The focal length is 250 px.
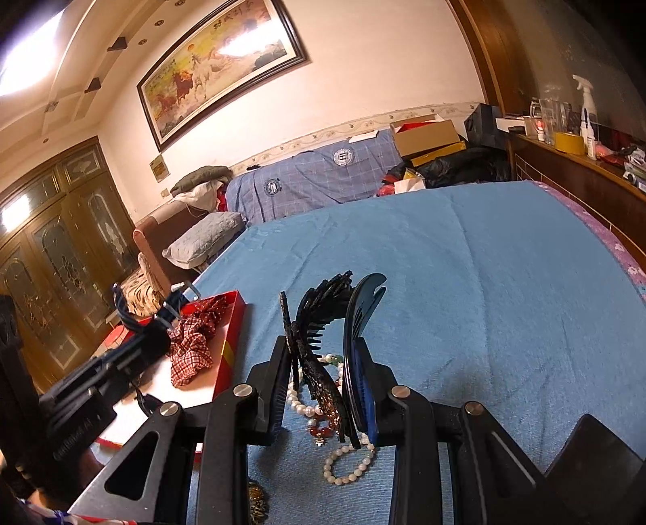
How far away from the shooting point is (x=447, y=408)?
68 millimetres

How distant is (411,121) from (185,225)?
73.72 inches

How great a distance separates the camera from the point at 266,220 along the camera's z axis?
6.036ft

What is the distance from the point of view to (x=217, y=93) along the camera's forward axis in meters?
1.614

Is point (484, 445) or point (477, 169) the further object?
point (477, 169)

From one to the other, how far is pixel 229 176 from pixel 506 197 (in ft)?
7.323

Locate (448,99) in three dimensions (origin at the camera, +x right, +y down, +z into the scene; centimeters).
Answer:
(89.1, -122.9, 118.6)

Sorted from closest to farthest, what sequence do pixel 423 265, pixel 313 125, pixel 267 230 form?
pixel 423 265 < pixel 267 230 < pixel 313 125

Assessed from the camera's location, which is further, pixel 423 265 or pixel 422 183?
pixel 422 183

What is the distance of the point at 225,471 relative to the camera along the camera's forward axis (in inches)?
1.68

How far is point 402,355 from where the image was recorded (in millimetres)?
226

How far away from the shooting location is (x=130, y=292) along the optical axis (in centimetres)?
212.2

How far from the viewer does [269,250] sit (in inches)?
21.58

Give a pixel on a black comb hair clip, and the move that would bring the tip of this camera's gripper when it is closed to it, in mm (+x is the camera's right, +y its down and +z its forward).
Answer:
(318, 318), offset (-1, -16, -5)

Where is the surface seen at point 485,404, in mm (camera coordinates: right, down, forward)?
(137, 104, 150)

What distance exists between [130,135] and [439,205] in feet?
11.788

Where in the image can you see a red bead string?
(323, 430)

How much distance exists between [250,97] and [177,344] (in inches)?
82.42

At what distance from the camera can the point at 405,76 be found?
1.189m

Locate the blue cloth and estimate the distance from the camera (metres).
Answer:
[464, 282], 0.271 metres
